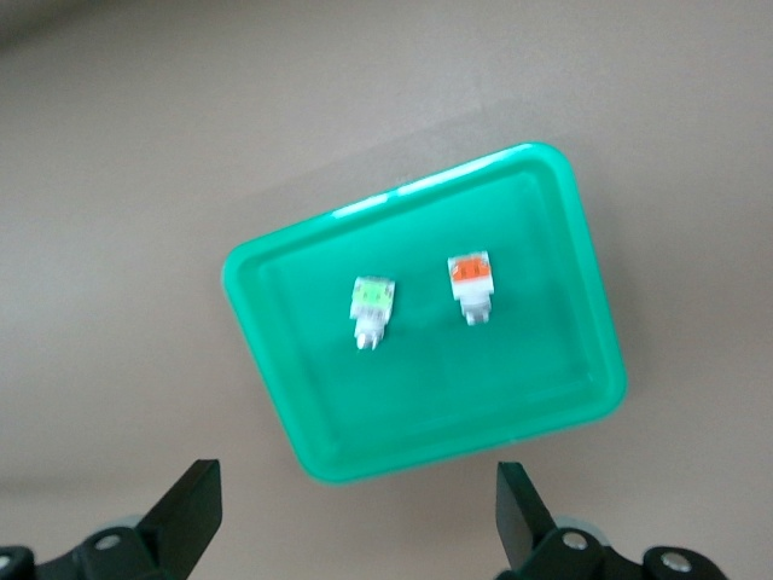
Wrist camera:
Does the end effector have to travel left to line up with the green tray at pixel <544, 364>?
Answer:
no
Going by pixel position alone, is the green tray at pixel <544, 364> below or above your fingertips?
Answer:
above
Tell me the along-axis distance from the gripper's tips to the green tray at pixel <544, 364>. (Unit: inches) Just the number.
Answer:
11.5
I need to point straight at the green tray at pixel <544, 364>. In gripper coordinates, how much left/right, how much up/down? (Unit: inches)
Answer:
6.3 to the right, 1.2 down
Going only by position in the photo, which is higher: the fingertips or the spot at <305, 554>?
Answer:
the fingertips
